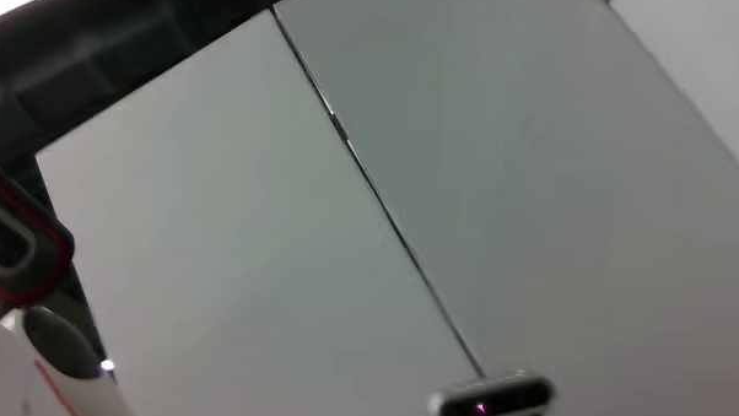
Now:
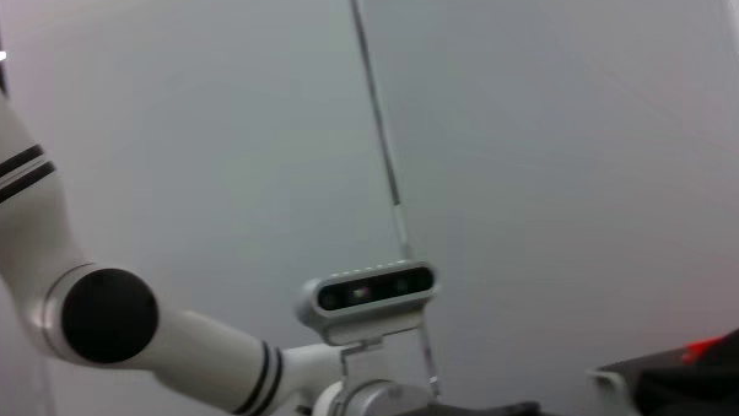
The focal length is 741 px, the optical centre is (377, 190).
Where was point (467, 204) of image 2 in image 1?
[577, 409]
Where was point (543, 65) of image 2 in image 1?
[598, 260]
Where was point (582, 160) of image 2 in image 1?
[668, 335]
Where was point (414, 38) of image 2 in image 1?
[476, 270]
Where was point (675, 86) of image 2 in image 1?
[724, 243]
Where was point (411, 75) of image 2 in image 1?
[485, 303]
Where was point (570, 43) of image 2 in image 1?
[614, 234]
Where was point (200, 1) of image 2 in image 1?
[284, 294]
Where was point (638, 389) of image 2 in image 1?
out of view
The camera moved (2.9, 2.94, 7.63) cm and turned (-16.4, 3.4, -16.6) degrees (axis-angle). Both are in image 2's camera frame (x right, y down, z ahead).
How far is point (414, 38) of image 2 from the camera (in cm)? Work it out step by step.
Same point in image 1: (476, 270)
Lens distortion: small
Corrected for the turn = (476, 270) rotated by (16.4, -3.4, 16.6) degrees = (436, 78)
Parallax in y = 78 - 38 = 40 px
Pixels from centre = 78 - 190 = -112 px
Depth = (focal length * move down - pixels from centre * move ahead) / parallax = (741 * 2.94 - (-112) * 7.63) / 40 = (2178.54 - (-854.56)) / 40 = 3033.1 / 40 = 75.8 cm
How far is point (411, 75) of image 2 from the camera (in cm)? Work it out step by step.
Same point in image 1: (485, 303)
Lens distortion: small
Corrected for the turn = (485, 303) rotated by (16.4, -3.4, 16.6) degrees = (434, 112)
Parallax in y = 112 - 75 = 37 px
Pixels from centre = 112 - 190 = -78 px
Depth = (focal length * move down - pixels from centre * move ahead) / parallax = (741 * 2.94 - (-78) * 7.63) / 37 = (2178.54 - (-595.14)) / 37 = 2773.68 / 37 = 75.0 cm
